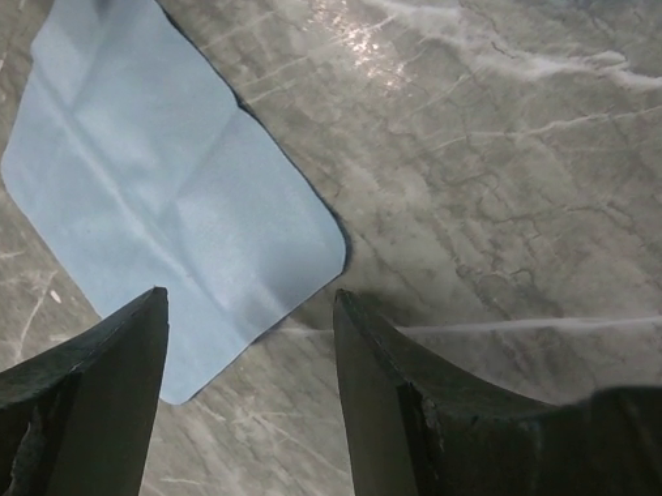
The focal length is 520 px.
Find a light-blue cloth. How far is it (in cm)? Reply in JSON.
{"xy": [150, 184], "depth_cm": 18.6}
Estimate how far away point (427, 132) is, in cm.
12.4
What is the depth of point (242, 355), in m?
0.190
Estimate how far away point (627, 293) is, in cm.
11.0
